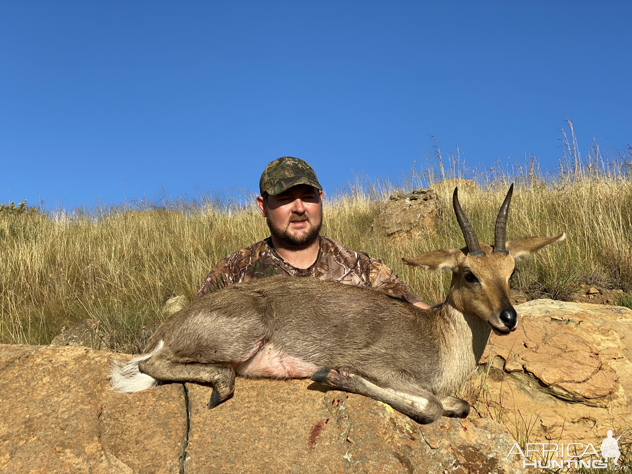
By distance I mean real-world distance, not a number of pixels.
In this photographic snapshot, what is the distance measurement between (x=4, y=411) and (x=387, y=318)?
2941 millimetres

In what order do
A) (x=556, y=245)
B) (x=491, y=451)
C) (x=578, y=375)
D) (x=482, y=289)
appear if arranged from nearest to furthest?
(x=491, y=451) < (x=482, y=289) < (x=578, y=375) < (x=556, y=245)

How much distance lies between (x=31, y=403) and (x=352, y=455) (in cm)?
236

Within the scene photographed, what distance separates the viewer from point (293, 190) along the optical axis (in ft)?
17.8

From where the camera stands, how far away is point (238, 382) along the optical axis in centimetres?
358

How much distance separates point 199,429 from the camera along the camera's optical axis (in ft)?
10.0

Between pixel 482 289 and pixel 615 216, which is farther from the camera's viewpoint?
pixel 615 216

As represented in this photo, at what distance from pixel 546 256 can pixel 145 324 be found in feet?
20.2

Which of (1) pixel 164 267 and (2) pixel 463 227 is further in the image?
(1) pixel 164 267

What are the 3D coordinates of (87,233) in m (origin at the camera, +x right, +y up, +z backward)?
(-5.46, 0.08, -10.74)

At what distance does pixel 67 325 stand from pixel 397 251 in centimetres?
564

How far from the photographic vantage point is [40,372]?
11.8 feet

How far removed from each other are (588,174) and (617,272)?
3592 mm

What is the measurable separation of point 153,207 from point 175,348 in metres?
11.5

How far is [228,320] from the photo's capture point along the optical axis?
3.60 metres

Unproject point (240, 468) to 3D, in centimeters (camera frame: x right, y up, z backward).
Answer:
(-46, -142, -275)

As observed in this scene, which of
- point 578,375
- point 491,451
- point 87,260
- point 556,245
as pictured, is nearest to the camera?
point 491,451

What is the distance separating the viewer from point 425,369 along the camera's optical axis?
3.62 m

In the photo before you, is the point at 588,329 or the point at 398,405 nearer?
the point at 398,405

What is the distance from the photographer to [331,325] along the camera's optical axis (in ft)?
12.0

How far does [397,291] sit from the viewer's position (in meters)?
5.32

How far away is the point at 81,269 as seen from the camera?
839 cm

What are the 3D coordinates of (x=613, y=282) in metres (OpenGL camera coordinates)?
(4.52, -0.69, -6.83)
